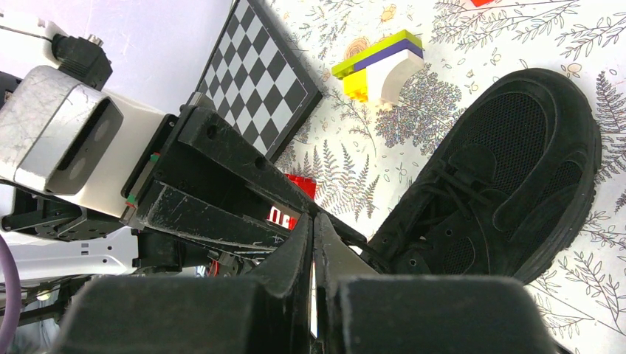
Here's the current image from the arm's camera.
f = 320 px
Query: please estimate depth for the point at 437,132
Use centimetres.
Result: About 30.3 cm
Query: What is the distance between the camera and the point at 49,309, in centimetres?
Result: About 122.3 cm
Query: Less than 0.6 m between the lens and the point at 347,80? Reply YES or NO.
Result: YES
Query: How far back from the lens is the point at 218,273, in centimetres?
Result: About 57.1 cm
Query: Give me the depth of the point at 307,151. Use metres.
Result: About 0.434 m
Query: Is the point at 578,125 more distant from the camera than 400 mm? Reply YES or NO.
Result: NO
